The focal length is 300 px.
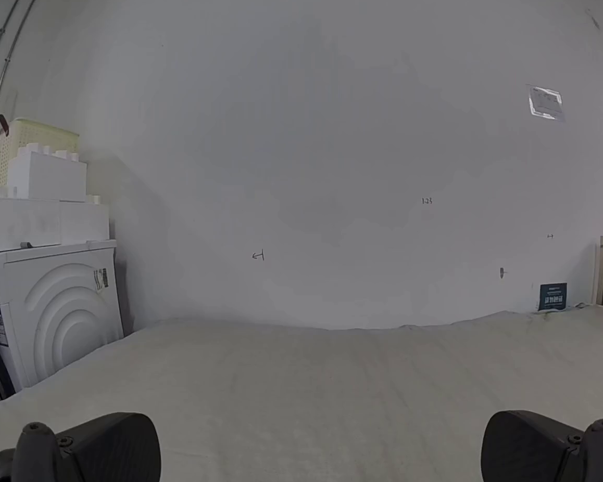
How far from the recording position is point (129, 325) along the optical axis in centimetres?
117.8

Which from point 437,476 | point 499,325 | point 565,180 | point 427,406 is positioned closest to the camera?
point 437,476

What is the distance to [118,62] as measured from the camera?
1159 mm

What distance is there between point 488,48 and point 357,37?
0.62m

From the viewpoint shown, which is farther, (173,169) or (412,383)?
(173,169)

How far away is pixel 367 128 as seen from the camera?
1.06 metres

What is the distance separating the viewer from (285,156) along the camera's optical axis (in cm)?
109.3

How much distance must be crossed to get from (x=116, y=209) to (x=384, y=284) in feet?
3.89

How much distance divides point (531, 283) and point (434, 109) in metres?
0.84

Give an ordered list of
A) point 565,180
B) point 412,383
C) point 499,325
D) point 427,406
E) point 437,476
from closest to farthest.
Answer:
point 437,476 < point 427,406 < point 412,383 < point 499,325 < point 565,180

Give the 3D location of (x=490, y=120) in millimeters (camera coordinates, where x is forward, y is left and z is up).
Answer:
(1013, -775, 529)

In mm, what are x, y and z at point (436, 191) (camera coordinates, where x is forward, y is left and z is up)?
(1043, -510, 199)

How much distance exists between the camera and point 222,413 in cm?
47.2

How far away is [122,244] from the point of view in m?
1.17

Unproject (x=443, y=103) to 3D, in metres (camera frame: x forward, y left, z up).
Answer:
(1.032, -0.560, 0.571)

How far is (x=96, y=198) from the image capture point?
41.25 inches

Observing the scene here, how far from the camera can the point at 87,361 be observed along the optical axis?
644mm

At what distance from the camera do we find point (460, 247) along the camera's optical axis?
103.6cm

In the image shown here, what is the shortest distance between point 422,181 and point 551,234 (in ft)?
2.17

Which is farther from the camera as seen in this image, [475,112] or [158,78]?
[158,78]

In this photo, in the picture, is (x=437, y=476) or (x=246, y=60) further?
(x=246, y=60)

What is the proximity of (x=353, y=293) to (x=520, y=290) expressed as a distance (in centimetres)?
73.1

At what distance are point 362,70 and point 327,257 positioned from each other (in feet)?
2.52
